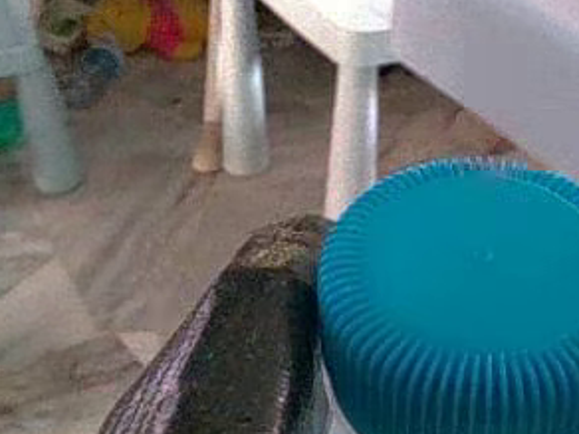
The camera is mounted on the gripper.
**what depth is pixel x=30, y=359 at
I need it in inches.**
roughly 45.0 inches

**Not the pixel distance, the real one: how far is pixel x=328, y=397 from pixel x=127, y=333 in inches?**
roughly 44.2 inches

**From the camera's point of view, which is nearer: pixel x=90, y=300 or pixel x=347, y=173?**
pixel x=347, y=173

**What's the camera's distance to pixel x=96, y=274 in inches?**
roughly 50.1 inches

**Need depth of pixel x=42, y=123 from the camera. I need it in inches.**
roughly 54.3 inches

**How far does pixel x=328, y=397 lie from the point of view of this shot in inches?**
roughly 3.1 inches

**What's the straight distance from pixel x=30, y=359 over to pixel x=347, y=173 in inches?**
roughly 19.9 inches

